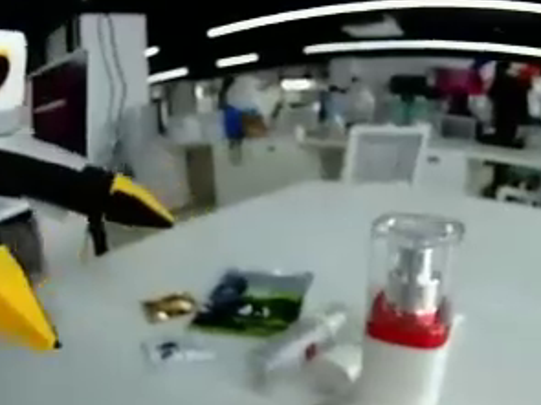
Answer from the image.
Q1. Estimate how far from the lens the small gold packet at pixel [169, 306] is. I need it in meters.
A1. 0.441 m, roughly.

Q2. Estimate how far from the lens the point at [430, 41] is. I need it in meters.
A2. 4.372 m, roughly.

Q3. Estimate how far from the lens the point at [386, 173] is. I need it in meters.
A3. 1.870 m, roughly.

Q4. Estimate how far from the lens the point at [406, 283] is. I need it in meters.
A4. 0.152 m, roughly.

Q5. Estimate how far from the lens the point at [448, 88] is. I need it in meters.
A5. 4.304 m, roughly.

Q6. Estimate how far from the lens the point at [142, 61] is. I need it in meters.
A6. 4.553 m, roughly.

